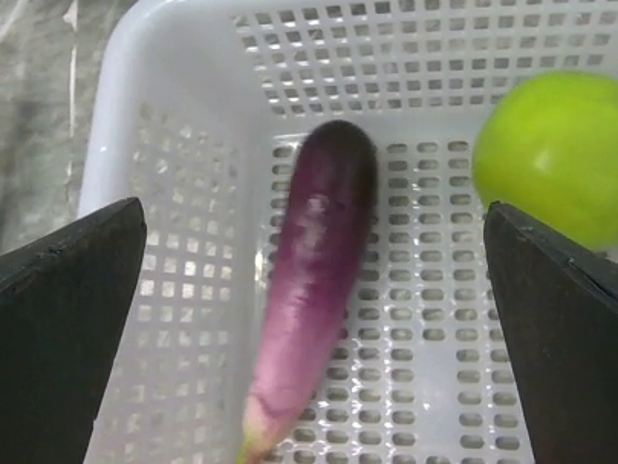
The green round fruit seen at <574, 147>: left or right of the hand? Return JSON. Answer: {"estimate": "right"}
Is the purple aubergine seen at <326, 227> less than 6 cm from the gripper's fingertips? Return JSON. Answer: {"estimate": false}
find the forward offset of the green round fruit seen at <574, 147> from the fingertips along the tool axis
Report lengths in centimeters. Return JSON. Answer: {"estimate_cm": 6.7}
